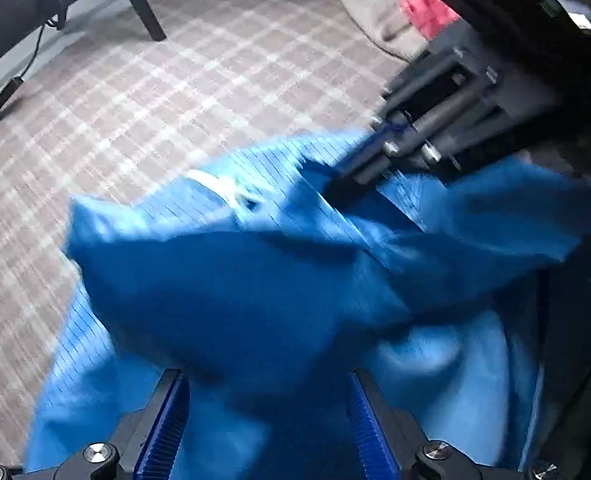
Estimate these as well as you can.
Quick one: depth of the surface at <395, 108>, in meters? 0.17 m from the camera.
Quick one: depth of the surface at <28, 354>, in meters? 0.23 m from the camera.
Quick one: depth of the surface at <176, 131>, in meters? 0.31 m from the camera.
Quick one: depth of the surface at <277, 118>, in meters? 0.32 m from the camera.
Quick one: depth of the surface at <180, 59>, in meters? 0.35 m from the camera.
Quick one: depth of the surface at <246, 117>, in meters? 0.32 m from the camera.
